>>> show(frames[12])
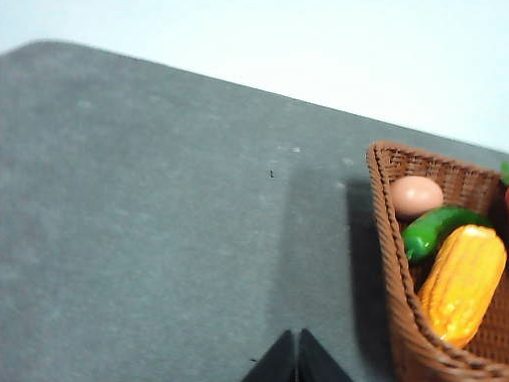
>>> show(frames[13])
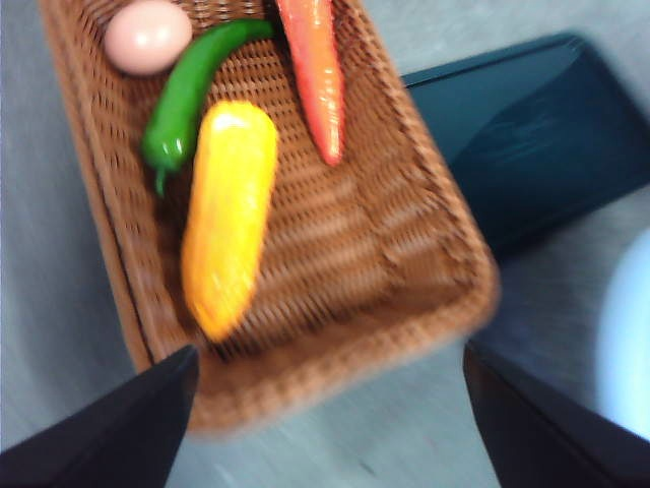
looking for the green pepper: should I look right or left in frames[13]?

Left.

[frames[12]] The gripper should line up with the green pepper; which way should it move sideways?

Right.

